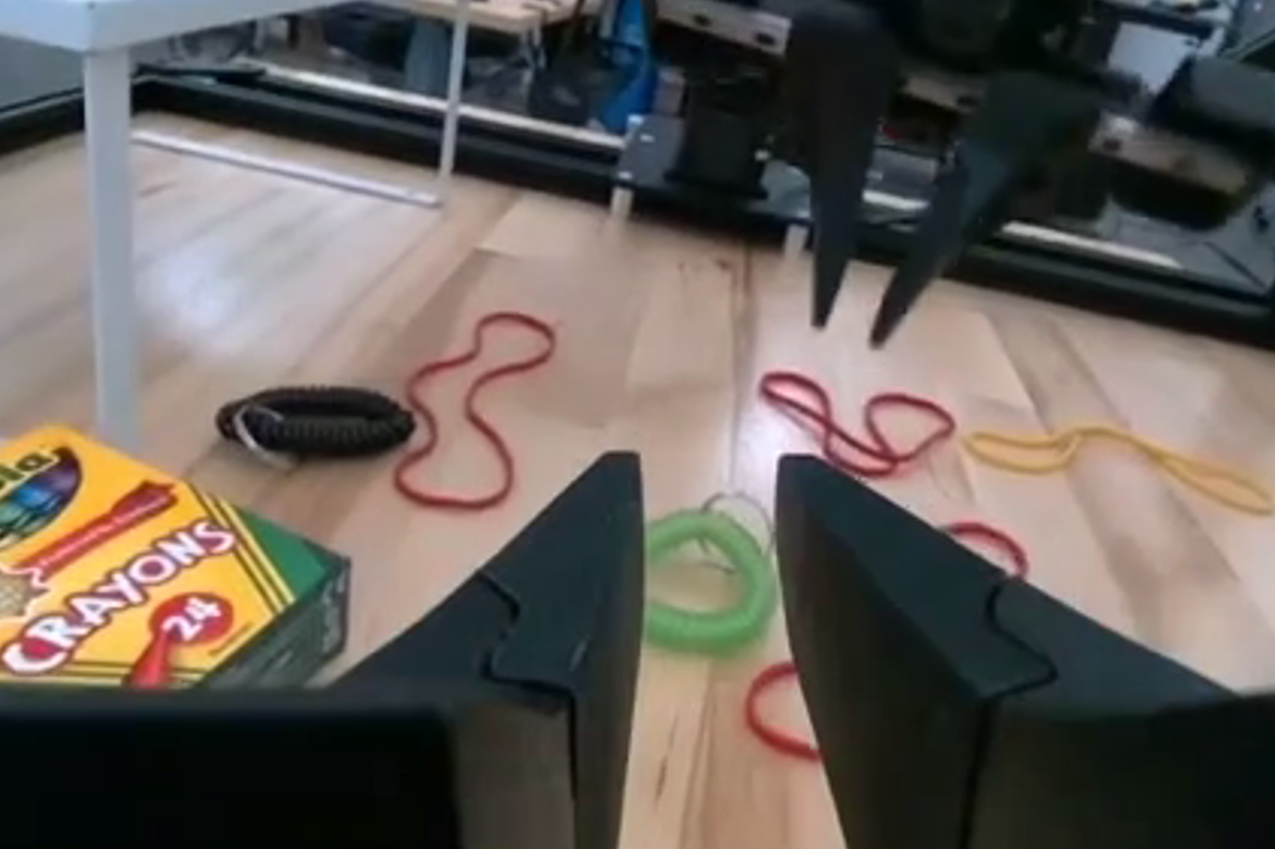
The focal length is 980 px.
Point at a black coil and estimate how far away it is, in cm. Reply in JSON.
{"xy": [303, 421], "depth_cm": 30.7}
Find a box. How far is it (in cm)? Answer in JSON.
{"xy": [49, 569], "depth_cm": 20.7}
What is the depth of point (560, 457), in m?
0.336
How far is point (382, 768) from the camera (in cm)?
3.5
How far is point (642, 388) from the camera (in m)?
0.392
